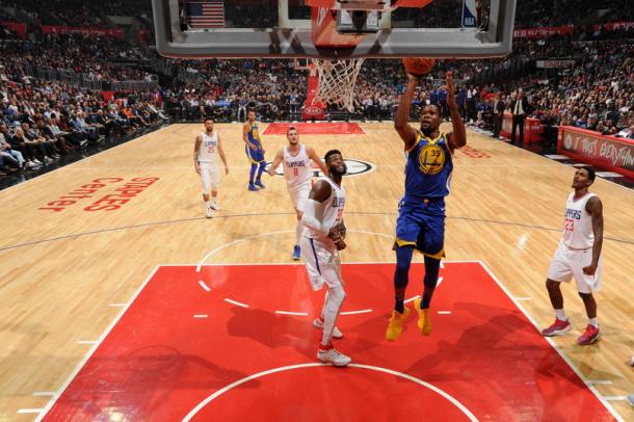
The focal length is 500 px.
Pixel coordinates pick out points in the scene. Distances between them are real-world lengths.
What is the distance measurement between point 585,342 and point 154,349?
406 cm

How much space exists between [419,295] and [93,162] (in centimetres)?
1179

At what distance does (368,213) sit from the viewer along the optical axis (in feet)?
30.1

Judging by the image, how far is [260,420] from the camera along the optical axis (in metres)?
3.64

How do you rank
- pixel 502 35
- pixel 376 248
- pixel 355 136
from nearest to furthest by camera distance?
1. pixel 502 35
2. pixel 376 248
3. pixel 355 136

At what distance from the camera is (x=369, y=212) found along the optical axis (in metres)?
9.24

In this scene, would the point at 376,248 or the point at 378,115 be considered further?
the point at 378,115

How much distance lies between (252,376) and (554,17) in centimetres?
3500

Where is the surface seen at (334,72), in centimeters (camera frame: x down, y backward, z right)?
(-312, -1117, 39)

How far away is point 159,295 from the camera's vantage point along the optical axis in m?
5.77

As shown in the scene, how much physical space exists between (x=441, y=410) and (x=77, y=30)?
37.9 metres

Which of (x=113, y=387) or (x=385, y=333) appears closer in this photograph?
(x=113, y=387)

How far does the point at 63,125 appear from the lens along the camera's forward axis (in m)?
16.1

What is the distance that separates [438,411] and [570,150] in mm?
13233

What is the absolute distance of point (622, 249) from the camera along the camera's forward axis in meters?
7.28

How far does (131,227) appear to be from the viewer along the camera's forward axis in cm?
851

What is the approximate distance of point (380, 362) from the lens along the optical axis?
441 centimetres

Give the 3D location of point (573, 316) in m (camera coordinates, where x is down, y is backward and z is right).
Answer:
(1.12, -5.26, 2.71)

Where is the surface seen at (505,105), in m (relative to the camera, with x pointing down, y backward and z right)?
(-4.13, -19.45, 7.39)

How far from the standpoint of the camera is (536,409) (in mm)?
3797

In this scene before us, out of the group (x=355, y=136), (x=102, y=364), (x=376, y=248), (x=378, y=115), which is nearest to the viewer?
(x=102, y=364)

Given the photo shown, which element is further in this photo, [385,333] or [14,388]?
[385,333]

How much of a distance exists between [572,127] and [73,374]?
14.8 metres
